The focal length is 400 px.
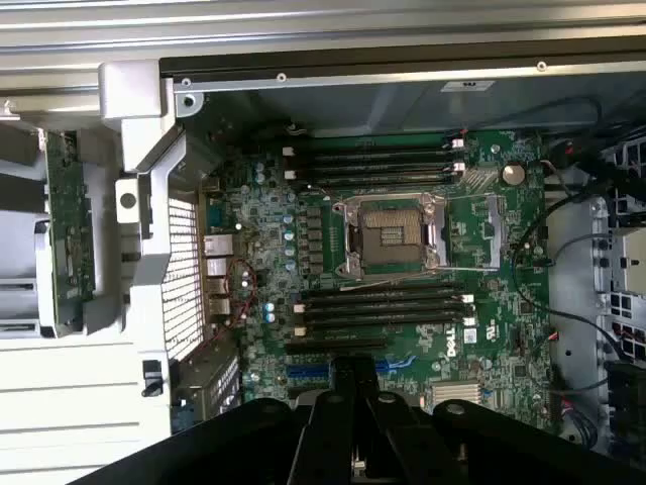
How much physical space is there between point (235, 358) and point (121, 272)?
5.57 inches

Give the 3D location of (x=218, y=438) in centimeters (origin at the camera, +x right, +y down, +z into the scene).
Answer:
(-2.3, 4.2, 8.7)

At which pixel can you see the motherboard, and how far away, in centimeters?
[404, 263], 35.8 centimeters

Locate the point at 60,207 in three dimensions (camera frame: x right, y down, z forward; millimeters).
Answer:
(-204, -31, 305)

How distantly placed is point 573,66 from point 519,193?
0.540 feet

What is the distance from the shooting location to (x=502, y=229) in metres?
0.297

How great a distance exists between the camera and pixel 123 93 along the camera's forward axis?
20.8 centimetres

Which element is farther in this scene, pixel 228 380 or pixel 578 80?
pixel 228 380

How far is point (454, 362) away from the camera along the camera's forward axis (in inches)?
14.23

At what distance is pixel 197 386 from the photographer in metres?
0.254

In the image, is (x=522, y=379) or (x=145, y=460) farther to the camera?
(x=522, y=379)

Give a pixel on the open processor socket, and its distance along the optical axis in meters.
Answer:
(394, 233), 0.357 meters

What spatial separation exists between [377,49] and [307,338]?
9.65 inches

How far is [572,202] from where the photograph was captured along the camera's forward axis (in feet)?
1.172

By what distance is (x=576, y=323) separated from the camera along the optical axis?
1.188ft

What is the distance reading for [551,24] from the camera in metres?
0.360

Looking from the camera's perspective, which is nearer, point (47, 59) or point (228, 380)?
point (228, 380)

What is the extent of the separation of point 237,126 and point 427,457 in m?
0.273

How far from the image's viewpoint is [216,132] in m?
0.289
